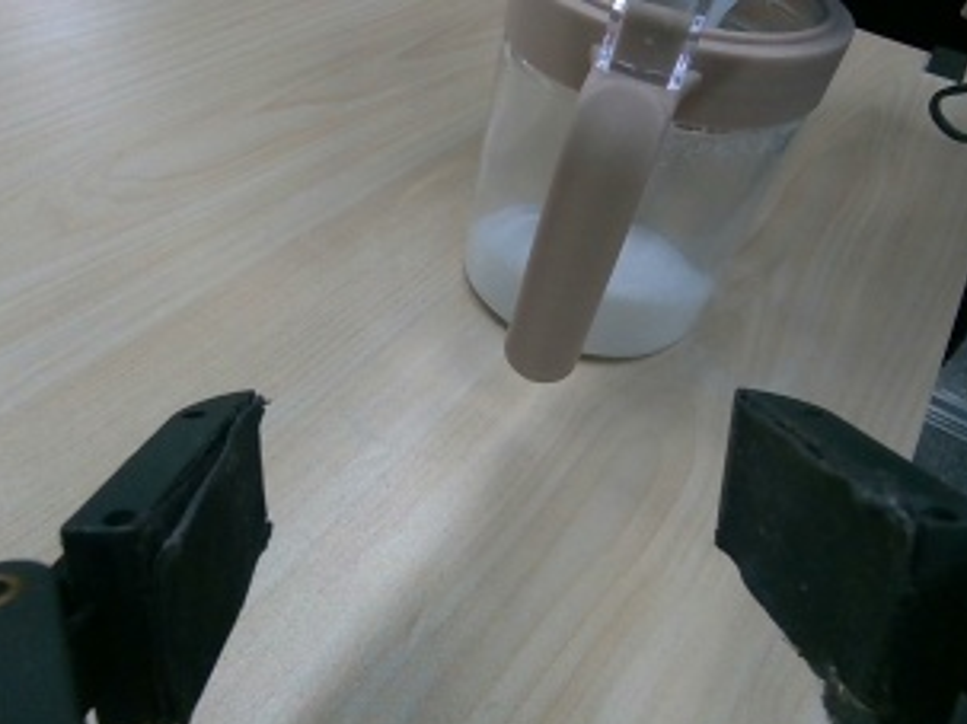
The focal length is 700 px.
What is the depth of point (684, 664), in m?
0.149
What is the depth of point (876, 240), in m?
0.277
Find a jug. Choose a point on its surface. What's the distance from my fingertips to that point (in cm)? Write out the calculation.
Where the fingertips would meet: at (499, 429), depth ≈ 11.4 cm
Jug: at (659, 90), depth ≈ 12.8 cm
Ahead = object depth − fingertip depth = 12.8 − 11.4 = 1.4 cm
Right of the fingertips ≈ 3.1 cm
Down from the fingertips ≈ -6.2 cm
Straight-line distance = √(ahead² + right² + down²) = √(1.4² + 3.1² + (-6.2)²) = 7.1 cm
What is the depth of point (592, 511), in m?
0.173
